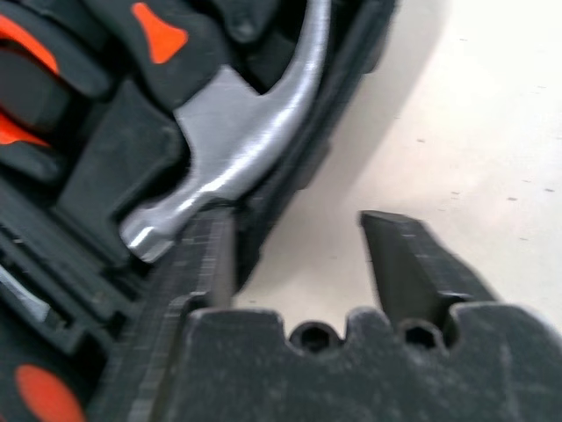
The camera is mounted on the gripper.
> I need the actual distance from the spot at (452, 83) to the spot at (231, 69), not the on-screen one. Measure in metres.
0.073 m
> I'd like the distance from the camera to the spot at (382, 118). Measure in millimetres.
119 mm
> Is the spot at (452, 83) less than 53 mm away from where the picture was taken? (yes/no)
no
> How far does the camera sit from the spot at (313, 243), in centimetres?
12.0 cm
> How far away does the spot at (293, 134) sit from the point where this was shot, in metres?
0.099 m
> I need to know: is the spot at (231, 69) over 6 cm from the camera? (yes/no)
yes
